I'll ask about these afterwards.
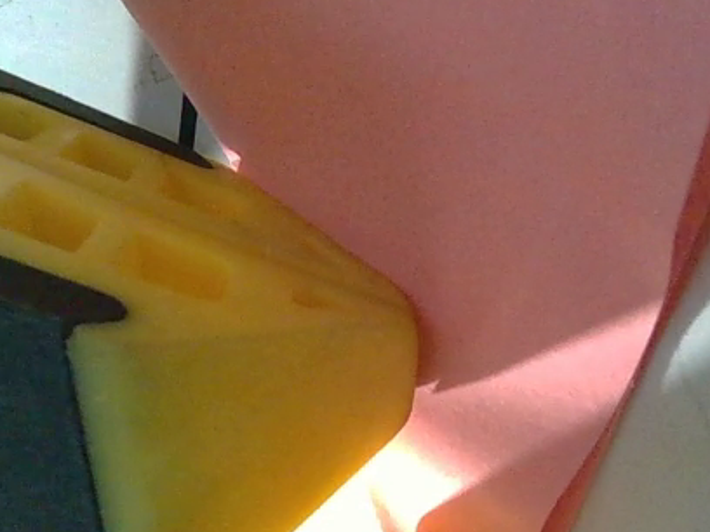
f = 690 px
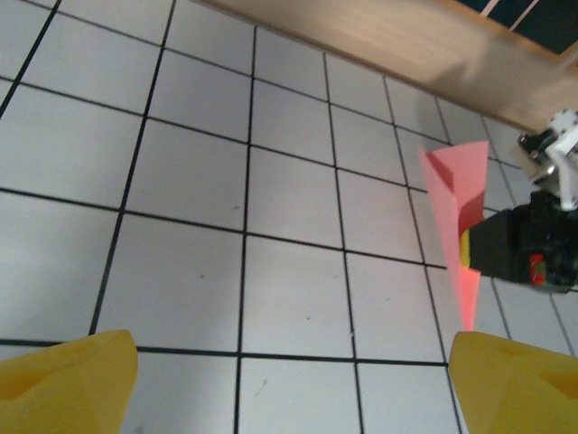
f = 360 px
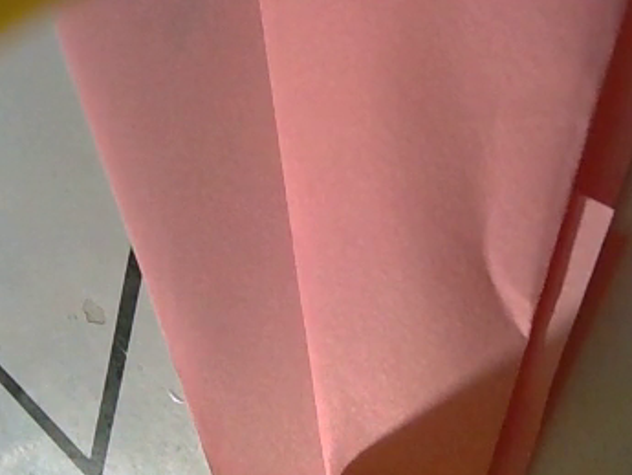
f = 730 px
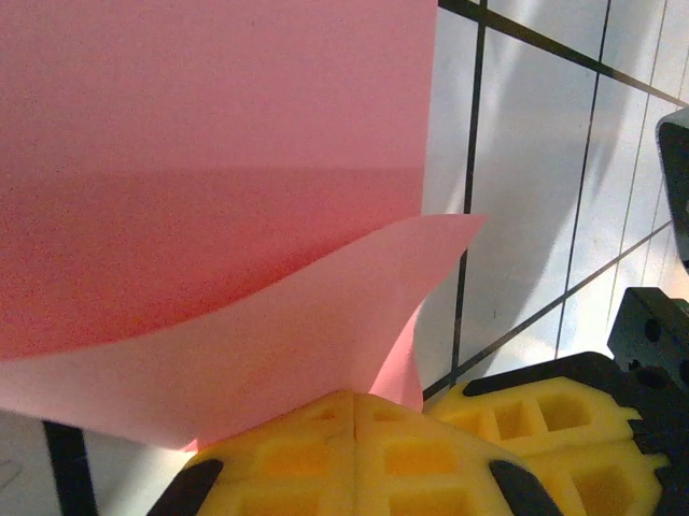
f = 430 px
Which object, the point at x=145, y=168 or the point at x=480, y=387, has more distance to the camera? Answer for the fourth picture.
point at x=480, y=387
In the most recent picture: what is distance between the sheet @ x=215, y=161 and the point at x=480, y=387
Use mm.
92
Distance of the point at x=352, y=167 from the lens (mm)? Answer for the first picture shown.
85
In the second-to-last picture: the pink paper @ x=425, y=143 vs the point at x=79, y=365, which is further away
point at x=79, y=365
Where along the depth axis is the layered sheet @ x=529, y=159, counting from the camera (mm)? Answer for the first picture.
70
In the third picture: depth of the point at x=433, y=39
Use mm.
72
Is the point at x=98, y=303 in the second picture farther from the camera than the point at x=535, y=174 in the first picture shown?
yes
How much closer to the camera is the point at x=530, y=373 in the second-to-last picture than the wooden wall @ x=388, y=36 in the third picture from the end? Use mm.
437
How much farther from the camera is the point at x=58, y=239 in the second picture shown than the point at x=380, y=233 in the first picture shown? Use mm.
164
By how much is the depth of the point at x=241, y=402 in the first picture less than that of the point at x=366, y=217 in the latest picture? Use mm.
28
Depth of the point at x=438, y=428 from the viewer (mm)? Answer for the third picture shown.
80
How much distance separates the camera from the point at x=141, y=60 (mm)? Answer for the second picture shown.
353
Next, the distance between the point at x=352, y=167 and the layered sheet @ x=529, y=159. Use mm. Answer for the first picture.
23
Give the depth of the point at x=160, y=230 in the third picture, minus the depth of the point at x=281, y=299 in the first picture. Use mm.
38
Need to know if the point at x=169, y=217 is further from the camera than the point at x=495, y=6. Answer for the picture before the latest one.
yes
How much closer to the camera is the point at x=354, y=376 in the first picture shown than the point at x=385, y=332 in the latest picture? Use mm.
26
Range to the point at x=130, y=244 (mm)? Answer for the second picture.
266
